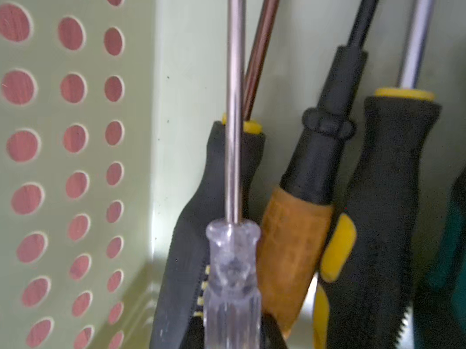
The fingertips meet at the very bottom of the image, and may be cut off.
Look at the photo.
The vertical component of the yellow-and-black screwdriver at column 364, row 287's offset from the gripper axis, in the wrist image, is 2.1 cm up.
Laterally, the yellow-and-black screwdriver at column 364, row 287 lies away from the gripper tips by 3.7 cm to the right.
